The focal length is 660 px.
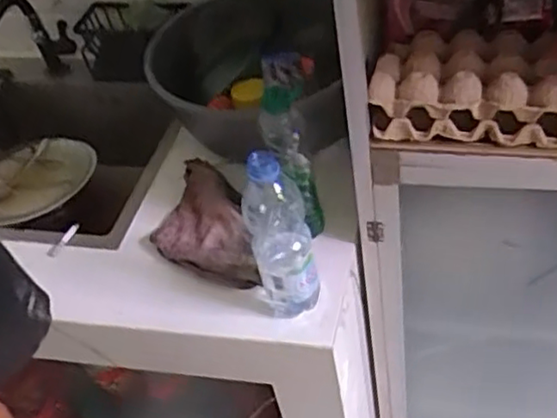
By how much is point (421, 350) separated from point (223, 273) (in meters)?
0.386

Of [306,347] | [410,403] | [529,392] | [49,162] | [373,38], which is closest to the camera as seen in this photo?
[306,347]

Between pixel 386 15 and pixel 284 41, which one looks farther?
pixel 284 41

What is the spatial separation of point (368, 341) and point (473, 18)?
1.798 feet

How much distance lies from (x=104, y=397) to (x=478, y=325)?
3.092 ft

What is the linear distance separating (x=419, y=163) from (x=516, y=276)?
0.856ft

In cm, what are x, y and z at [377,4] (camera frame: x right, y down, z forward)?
(13.2, -27.2, 87.9)

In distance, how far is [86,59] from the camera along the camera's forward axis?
1.267 metres

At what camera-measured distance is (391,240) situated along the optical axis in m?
0.860

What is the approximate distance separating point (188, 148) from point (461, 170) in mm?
461

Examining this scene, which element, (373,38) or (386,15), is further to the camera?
(373,38)

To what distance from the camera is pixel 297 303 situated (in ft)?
2.637

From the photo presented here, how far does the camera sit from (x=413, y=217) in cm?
85.4

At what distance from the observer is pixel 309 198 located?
0.851 m

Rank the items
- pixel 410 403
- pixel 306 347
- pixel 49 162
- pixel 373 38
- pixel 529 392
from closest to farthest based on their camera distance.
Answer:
pixel 306 347 → pixel 373 38 → pixel 529 392 → pixel 410 403 → pixel 49 162

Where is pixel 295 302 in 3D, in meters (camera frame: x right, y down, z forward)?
(0.021, 0.111, 0.793)

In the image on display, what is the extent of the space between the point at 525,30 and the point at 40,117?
955 mm

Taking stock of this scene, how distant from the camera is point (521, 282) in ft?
2.943

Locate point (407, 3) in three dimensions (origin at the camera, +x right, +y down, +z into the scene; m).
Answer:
(0.160, -0.255, 0.815)

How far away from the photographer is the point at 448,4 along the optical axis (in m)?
0.786

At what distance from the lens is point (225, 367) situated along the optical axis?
0.873 meters

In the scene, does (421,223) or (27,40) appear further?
(27,40)

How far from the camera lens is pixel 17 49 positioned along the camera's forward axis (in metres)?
1.300
